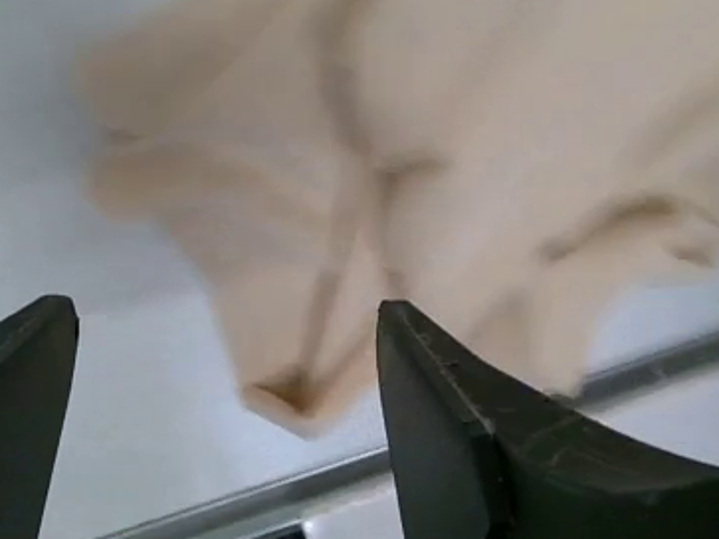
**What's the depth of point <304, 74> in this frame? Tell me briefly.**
The depth at point <304, 74> is 9.3 inches.

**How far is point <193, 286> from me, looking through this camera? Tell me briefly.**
Point <193, 286> is at a depth of 11.2 inches.

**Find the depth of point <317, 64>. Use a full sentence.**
From the viewpoint of this photo, point <317, 64> is 9.3 inches away.

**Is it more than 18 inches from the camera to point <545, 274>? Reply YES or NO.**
NO

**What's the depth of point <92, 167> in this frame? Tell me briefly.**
The camera sees point <92, 167> at a depth of 9.3 inches.

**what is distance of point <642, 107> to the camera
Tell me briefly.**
Point <642, 107> appears at a camera distance of 11.3 inches.

